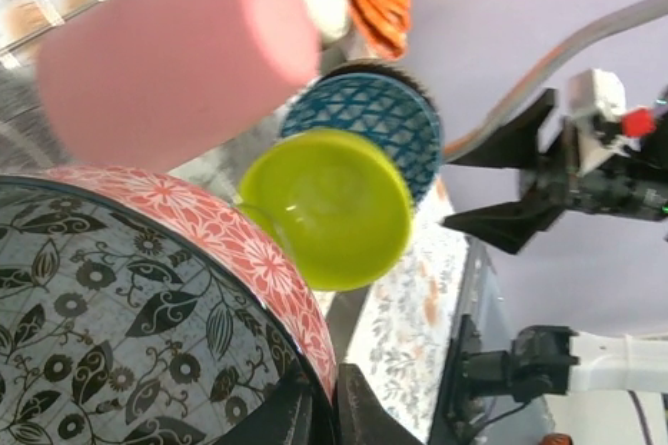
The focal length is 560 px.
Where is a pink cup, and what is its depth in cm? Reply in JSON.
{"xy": [178, 63], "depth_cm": 22.6}
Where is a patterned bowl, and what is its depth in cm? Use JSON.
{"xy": [95, 316], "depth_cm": 16.2}
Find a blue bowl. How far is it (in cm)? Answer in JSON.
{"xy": [375, 106], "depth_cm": 39.3}
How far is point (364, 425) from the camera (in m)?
0.097
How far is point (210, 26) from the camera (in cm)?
21.7
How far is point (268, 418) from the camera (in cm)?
10.0
